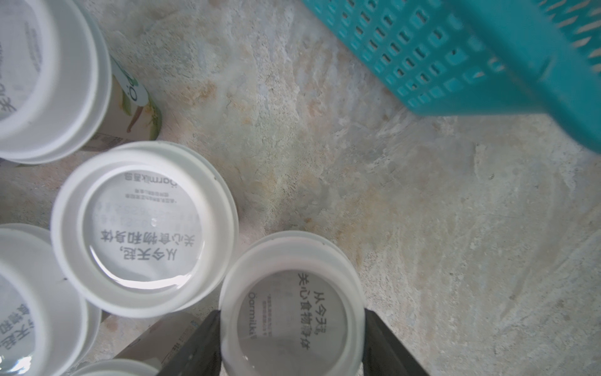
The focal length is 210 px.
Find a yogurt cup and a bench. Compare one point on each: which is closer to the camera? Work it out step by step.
Yogurt cup: pixel (286, 329), depth ≈ 9.2 cm
Bench: pixel (422, 228), depth ≈ 16.9 cm
Depths: 9.2 < 16.9
Closer to the camera: yogurt cup
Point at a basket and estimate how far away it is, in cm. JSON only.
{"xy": [455, 65], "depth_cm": 8.8}
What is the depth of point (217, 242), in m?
0.091
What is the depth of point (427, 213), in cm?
16.9
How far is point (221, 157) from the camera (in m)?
0.161
